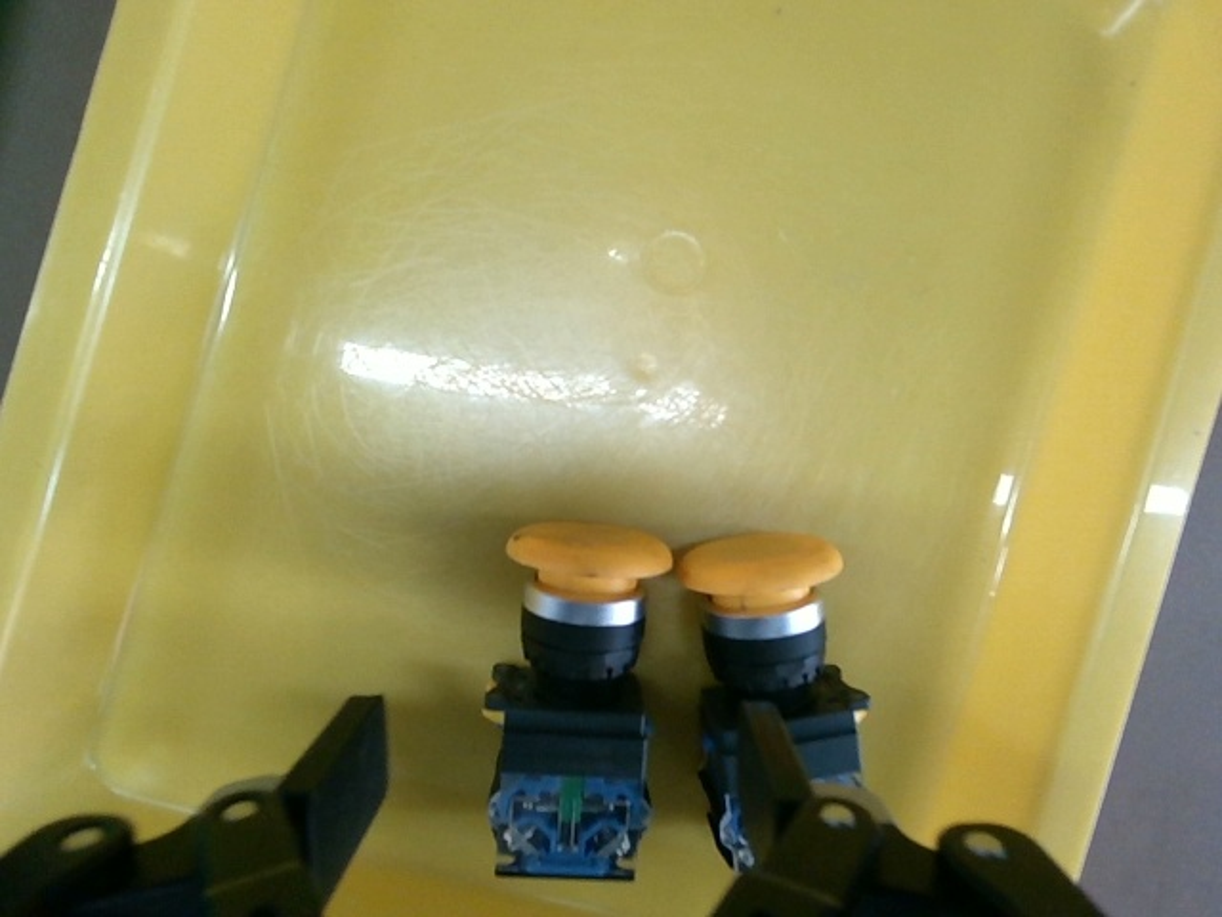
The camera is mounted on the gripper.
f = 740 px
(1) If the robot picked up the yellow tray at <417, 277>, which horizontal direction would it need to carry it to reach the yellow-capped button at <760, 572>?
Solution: right
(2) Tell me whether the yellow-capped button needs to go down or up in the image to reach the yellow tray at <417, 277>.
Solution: up
